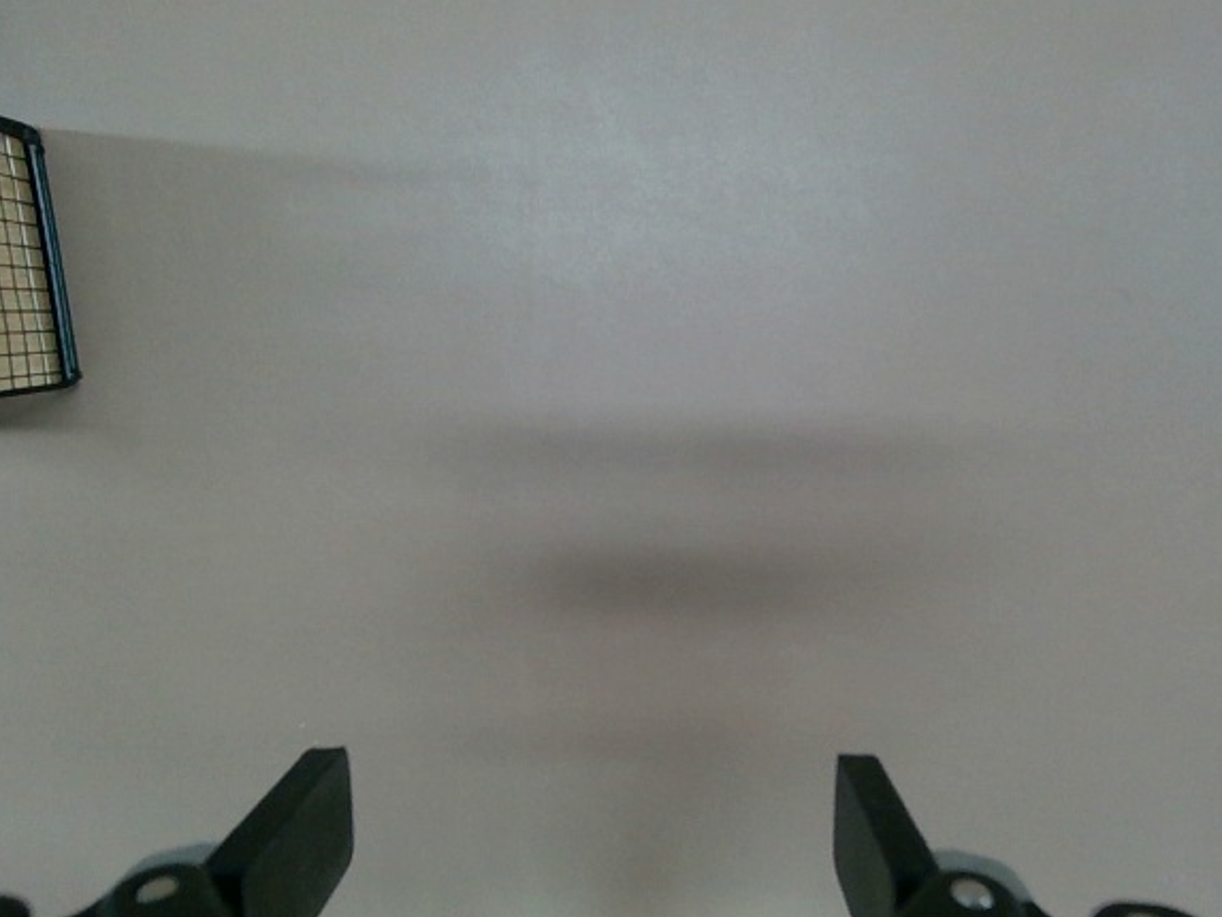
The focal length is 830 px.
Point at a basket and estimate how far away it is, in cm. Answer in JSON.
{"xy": [15, 269], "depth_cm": 49.2}
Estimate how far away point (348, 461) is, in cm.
53.8
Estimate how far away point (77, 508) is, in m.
0.548
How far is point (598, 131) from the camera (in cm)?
49.5
